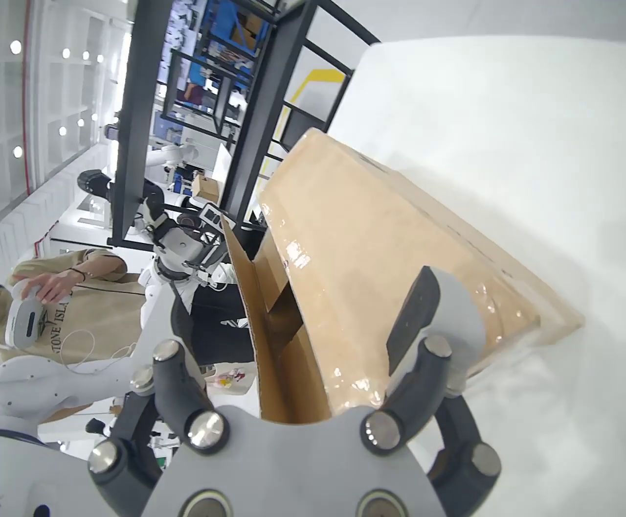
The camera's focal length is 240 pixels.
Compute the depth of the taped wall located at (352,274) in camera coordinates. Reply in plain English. The taped wall located at (352,274) sits about 19.7 cm away.
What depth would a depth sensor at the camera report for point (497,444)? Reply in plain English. Approximately 21.6 cm.
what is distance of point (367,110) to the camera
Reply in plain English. I'd estimate 46.0 cm.
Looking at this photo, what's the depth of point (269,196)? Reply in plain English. Approximately 33.3 cm.
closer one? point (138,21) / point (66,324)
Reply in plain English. I'd say point (138,21).
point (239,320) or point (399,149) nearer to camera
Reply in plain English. That's point (399,149).
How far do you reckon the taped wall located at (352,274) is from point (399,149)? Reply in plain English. 28.9 cm or so.
